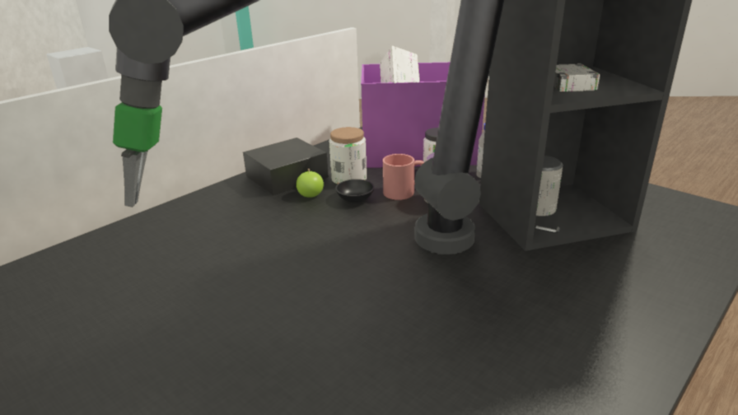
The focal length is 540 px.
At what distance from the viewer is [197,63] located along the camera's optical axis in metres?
1.374

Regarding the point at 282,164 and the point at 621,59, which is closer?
the point at 621,59

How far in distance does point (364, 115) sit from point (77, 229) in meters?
0.737

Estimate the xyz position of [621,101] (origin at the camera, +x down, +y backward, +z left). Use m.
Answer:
(-0.183, -0.933, -0.437)

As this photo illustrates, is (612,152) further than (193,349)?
Yes

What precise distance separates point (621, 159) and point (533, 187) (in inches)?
9.64

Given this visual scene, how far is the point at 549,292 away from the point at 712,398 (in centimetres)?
111.3

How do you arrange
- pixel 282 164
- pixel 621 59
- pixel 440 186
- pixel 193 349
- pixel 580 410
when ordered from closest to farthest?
pixel 580 410 < pixel 193 349 < pixel 440 186 < pixel 621 59 < pixel 282 164

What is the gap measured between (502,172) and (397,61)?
43.5 centimetres

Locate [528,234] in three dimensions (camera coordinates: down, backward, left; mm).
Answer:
(50, -1013, -299)

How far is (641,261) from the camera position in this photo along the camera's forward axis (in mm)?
989

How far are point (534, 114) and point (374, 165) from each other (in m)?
0.541

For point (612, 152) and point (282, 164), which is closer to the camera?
point (612, 152)

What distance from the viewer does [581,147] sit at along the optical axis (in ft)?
3.927

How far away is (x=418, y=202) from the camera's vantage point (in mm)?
1216

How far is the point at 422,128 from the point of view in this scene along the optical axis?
1.347 metres

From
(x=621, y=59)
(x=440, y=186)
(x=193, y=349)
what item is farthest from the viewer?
(x=621, y=59)

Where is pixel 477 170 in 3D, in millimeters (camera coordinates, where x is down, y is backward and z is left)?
(-92, -1329, -267)

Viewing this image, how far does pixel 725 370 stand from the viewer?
5.679 ft

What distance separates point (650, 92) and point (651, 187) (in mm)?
380

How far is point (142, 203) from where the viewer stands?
4.525ft

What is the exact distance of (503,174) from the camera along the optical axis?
1070mm

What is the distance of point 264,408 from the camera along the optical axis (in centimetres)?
71.3
